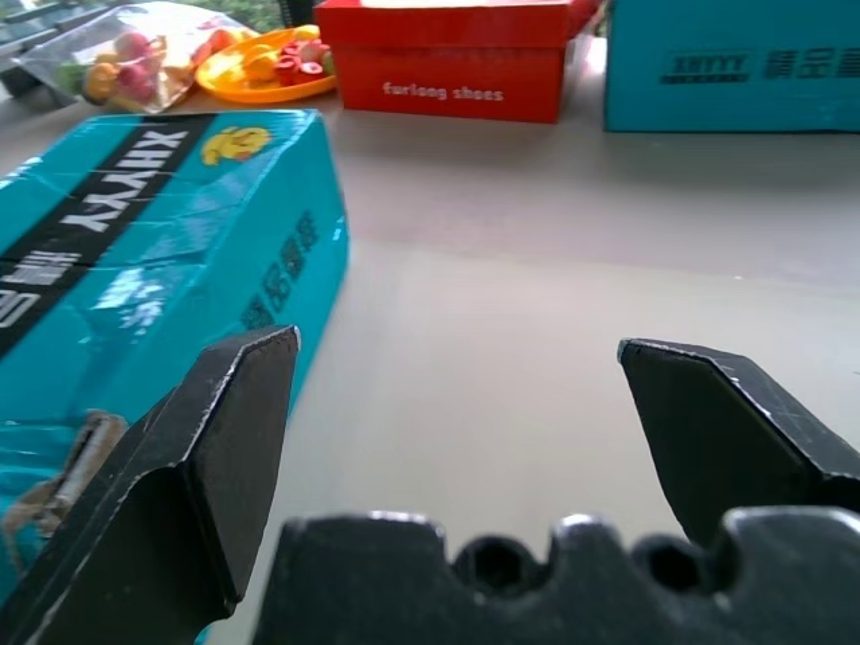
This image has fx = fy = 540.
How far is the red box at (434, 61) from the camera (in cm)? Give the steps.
True span ≈ 18.0 cm
Opposite edges: (335, 61), (565, 61)
Span in the image = 565 - 335 = 230 px
Distance from the camera = focal length · true span / span in the image = 540 · 18.0 / 230 = 42.3 cm
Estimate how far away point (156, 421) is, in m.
0.063
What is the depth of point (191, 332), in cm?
16.2
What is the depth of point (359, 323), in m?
0.255
